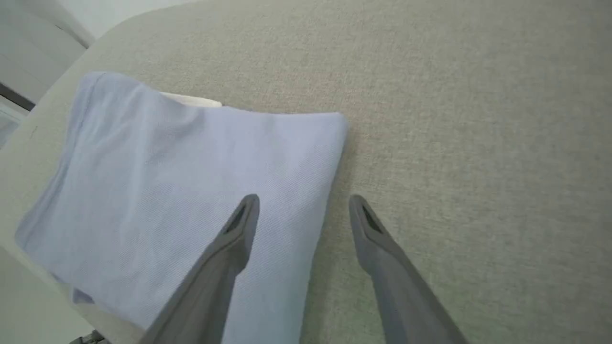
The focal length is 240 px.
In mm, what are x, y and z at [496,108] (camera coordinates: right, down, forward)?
(123, -40, 146)

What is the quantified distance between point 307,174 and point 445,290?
0.308 feet

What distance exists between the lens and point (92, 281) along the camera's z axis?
0.487 feet

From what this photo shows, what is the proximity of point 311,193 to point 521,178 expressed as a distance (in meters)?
0.116

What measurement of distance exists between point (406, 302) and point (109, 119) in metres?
0.233

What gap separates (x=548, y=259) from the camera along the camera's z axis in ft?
0.355

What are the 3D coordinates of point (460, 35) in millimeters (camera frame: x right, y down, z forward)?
(127, -111, 185)

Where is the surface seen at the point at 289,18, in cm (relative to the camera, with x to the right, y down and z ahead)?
(-1.7, -17.9, 27.1)

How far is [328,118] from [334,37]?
116 millimetres

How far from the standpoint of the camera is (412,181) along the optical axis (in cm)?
14.0

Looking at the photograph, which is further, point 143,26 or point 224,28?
point 143,26

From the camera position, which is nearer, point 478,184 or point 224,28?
point 478,184

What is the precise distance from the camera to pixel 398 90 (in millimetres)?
172

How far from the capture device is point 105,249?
0.152 m

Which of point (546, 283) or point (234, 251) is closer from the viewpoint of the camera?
point (234, 251)

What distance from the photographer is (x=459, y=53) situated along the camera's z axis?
17.5 centimetres

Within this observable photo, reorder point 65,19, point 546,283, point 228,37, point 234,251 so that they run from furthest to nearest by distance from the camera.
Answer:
point 65,19 → point 228,37 → point 546,283 → point 234,251

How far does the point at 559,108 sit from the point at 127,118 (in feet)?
0.973

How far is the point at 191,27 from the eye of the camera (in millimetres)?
340

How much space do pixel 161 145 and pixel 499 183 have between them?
0.707 ft

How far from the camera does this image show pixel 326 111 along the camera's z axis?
180mm

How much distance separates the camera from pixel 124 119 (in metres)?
0.180

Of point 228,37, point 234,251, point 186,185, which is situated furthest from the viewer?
point 228,37
